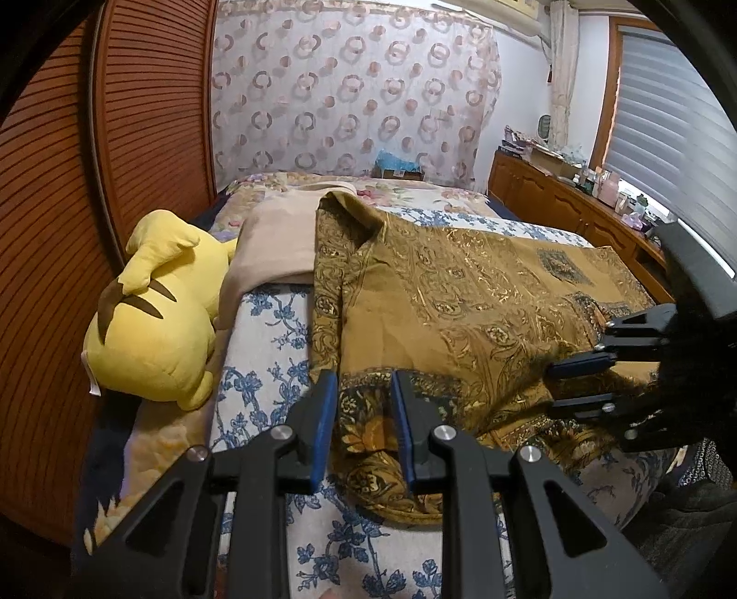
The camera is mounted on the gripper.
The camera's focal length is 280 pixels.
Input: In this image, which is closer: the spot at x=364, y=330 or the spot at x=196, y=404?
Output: Looks like the spot at x=364, y=330.
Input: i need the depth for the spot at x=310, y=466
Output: I'd say 6.8cm.
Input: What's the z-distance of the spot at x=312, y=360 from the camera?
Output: Around 19.5cm.
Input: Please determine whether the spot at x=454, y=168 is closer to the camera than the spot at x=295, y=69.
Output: no
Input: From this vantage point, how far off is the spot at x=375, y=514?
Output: Roughly 12.6cm.
